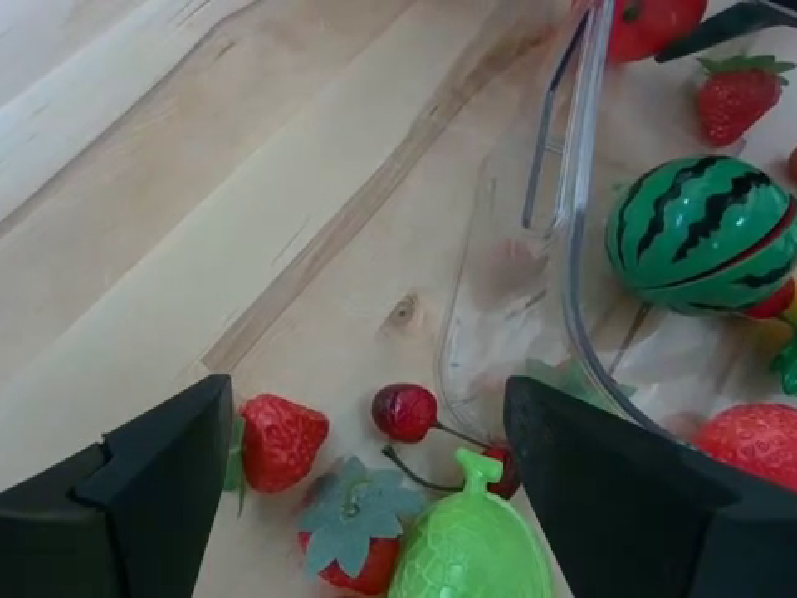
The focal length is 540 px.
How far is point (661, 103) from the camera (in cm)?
27.6
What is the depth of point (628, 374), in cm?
22.6
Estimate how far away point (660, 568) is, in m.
0.065
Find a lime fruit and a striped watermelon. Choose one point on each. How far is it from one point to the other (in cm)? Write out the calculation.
Lime fruit: at (475, 540), depth ~ 16.1 cm
Striped watermelon: at (703, 233), depth ~ 18.6 cm
Gap in the image plane ~ 12.9 cm
Depth gap = 18.6 - 16.1 = 2.5 cm
Distance = sqrt(gap in the image plane**2 + depth gap**2) = sqrt(12.9**2 + 2.5**2) = 13.1 cm
